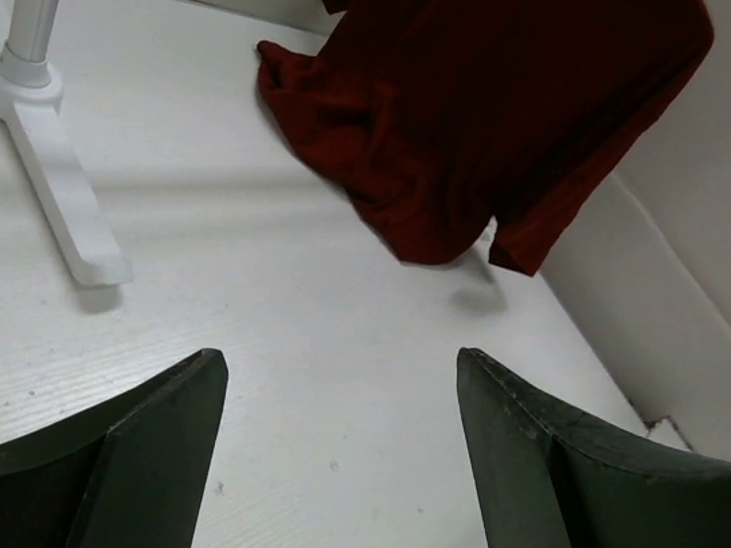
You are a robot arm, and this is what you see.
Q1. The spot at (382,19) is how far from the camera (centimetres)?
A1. 60.4

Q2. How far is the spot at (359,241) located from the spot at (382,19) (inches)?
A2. 10.2

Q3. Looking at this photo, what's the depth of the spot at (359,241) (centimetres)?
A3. 55.5

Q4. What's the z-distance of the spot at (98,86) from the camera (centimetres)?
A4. 46.5

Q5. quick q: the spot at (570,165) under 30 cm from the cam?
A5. no

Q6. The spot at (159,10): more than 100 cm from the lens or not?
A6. no

